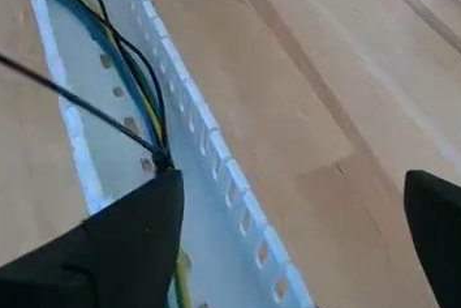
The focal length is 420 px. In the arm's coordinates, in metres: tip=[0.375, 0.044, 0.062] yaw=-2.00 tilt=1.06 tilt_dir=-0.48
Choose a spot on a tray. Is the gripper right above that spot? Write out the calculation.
Tray: pixel (189, 148)
Where the gripper would land: (276, 290)
Error right in the image ≈ -0.042 m
Error up in the image ≈ 0.068 m
Image right, in the arm's axes = (cos(yaw), sin(yaw)) = (cos(-2.00), sin(-2.00)) = (-0.416, -0.909)
Image up, in the arm's axes = (-sin(yaw), cos(yaw)) = (0.909, -0.416)
Move = error right × image right + error up × image up = -0.042 × (-0.416, -0.909) + 0.068 × (0.909, -0.416) = (0.079, 0.010) m
Target = tip + move = (0.375, 0.044) + (0.079, 0.010) = (0.454, 0.054) m
Distance to move = √(0.079² + 0.010²) = 0.080 m
Lined up (within 0.02 m)? 0.080 ≥ 0.02, so no
